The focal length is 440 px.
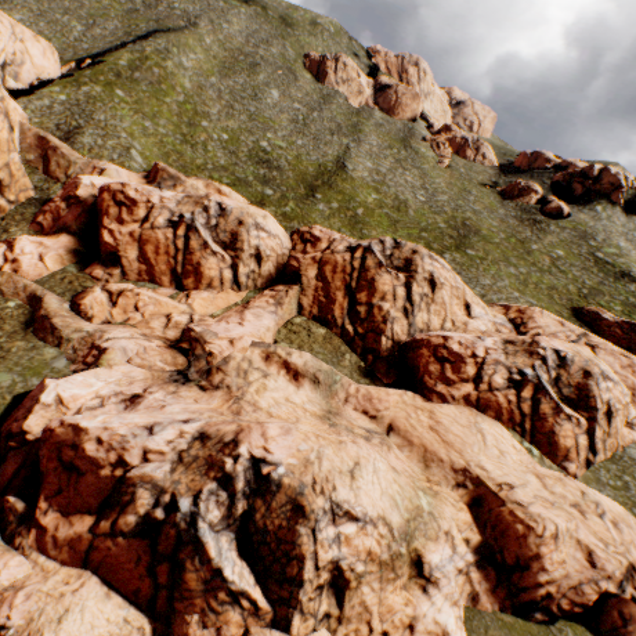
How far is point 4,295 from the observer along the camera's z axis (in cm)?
3295

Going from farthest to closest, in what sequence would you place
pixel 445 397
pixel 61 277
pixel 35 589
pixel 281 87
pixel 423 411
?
pixel 281 87 → pixel 61 277 → pixel 445 397 → pixel 423 411 → pixel 35 589

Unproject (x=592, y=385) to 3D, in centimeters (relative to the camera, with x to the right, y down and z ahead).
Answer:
(2014, 499, 3290)

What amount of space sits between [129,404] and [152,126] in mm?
46225

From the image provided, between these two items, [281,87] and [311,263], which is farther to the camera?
[281,87]

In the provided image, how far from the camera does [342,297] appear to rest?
128 feet

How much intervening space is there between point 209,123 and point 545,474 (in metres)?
62.4

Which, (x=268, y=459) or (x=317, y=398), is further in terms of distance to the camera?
(x=317, y=398)

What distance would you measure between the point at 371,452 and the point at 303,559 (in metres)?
6.41

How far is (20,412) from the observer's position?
2374 cm

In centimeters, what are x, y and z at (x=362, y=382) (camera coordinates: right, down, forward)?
(345, 504, 3424)

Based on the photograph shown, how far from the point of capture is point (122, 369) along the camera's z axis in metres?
28.3

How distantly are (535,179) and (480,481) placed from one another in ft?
229

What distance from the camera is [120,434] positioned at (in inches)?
772

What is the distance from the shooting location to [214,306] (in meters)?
37.5

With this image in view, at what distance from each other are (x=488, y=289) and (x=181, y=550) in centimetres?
4332

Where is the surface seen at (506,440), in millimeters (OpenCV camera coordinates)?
(12541, 8194, 29507)

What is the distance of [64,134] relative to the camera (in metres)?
50.5

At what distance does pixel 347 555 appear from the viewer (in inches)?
712

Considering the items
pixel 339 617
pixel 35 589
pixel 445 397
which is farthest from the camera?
pixel 445 397

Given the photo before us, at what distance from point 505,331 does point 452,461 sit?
66.2 ft

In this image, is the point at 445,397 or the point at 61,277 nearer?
the point at 445,397

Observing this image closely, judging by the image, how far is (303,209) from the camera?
55787mm
